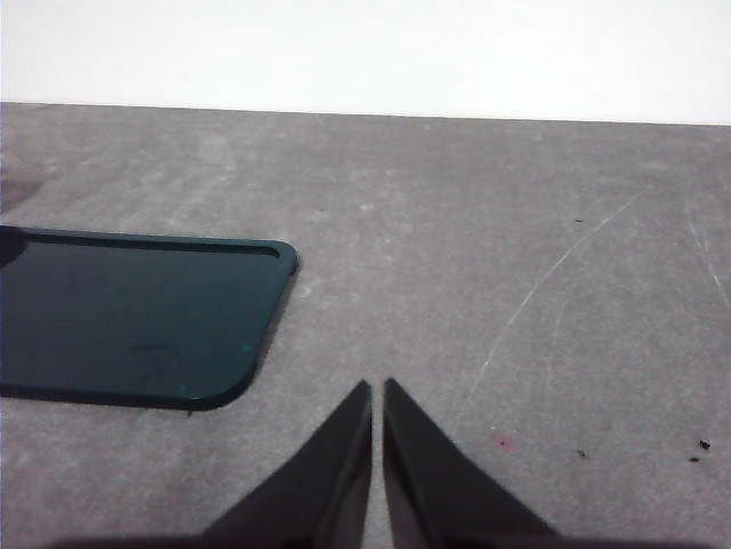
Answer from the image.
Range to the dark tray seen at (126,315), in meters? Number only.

0.327

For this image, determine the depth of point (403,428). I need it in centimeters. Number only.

9.6

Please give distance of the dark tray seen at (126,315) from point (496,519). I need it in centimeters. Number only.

31.1

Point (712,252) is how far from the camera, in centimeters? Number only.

40.2

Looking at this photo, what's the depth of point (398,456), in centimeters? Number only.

9.3

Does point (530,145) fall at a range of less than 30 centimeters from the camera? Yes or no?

no

